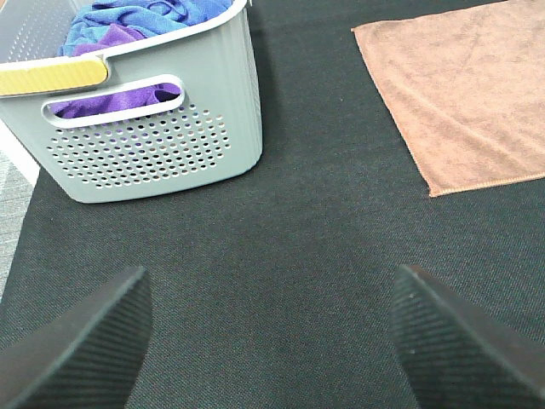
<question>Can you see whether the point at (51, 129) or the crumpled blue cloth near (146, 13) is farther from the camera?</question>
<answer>the crumpled blue cloth near (146, 13)</answer>
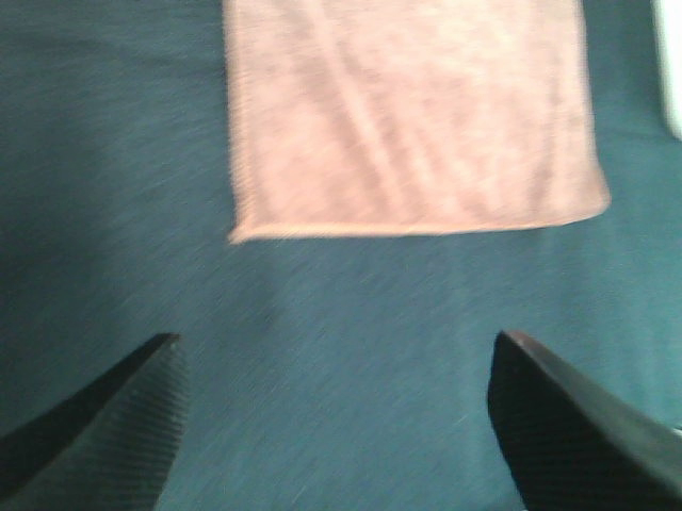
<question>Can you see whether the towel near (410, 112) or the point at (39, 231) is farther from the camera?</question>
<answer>the towel near (410, 112)</answer>
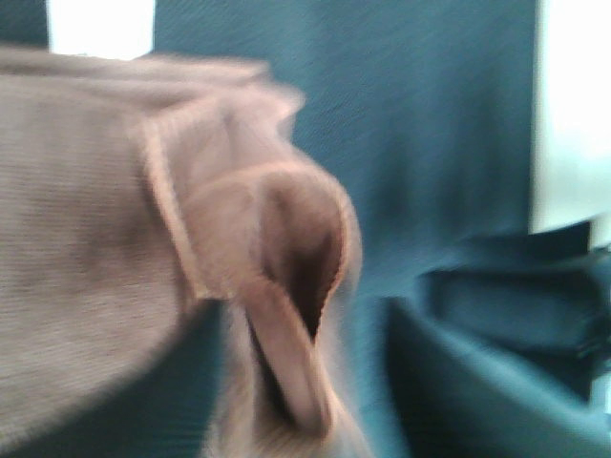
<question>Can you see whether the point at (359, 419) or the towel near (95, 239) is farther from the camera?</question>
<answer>the point at (359, 419)</answer>
